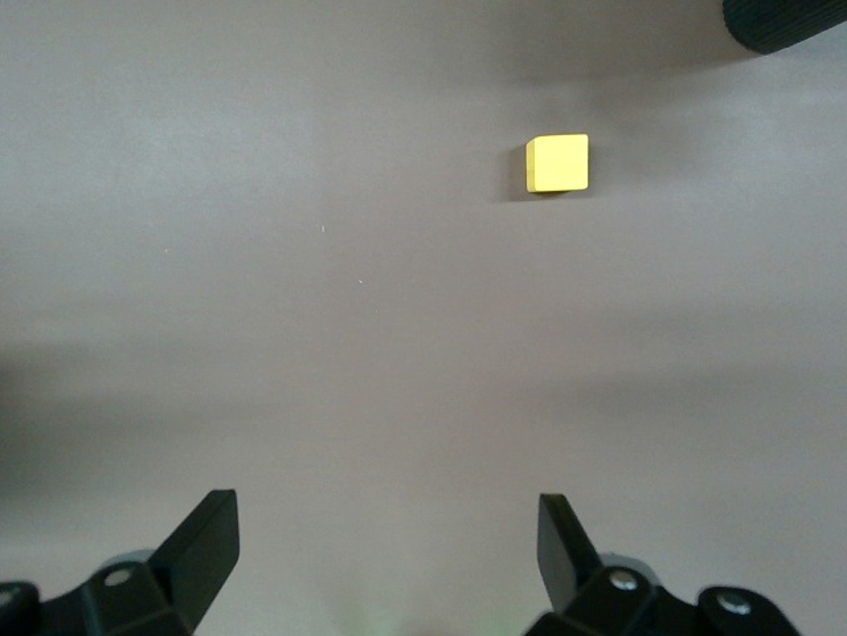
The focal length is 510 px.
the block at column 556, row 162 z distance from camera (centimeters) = 47.3
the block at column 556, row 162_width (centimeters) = 5.7
